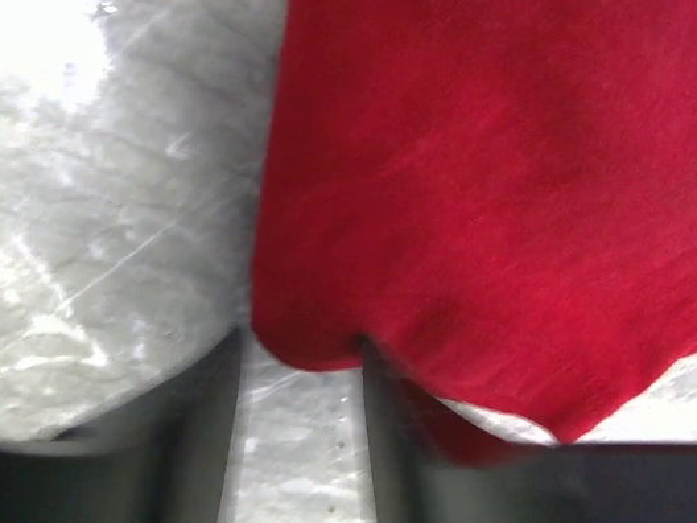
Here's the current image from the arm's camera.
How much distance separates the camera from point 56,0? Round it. 10 centimetres.
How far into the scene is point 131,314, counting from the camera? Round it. 14 centimetres.
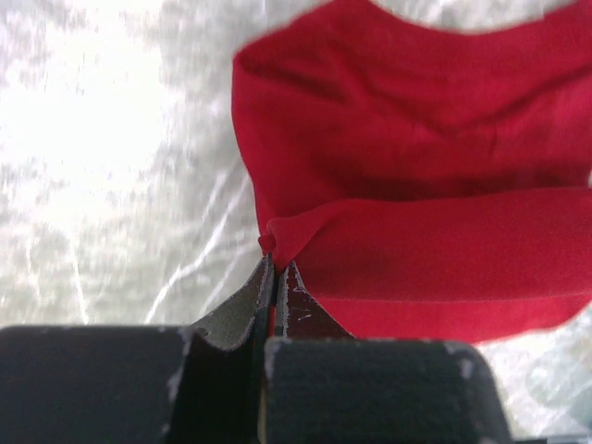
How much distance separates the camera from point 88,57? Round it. 16 centimetres.
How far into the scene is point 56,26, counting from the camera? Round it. 15 centimetres.
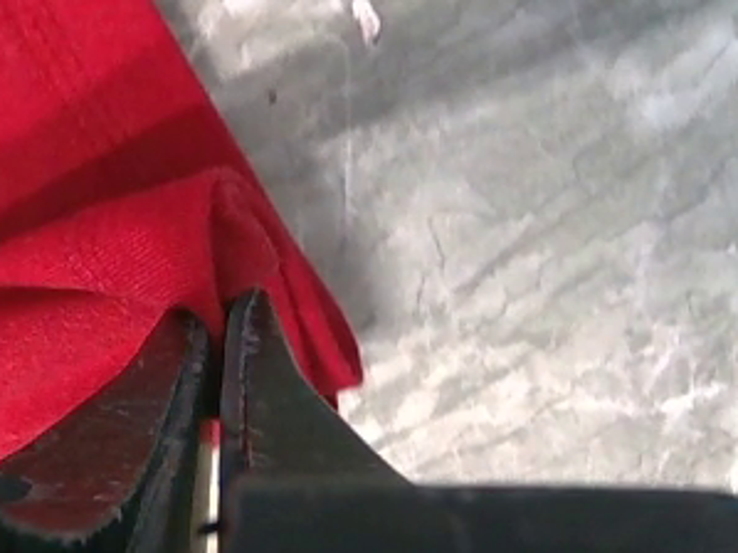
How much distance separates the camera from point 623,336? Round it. 20 centimetres.
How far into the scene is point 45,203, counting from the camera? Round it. 17 centimetres.
